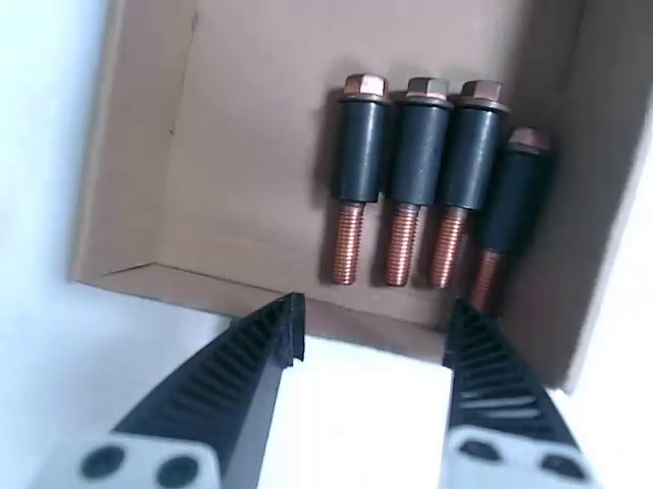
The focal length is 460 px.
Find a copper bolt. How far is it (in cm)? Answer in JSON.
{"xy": [454, 221], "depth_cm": 17.3}
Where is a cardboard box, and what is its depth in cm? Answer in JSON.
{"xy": [207, 206], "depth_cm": 18.7}
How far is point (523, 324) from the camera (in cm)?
16.0
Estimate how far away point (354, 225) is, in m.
0.18
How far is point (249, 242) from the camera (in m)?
0.19
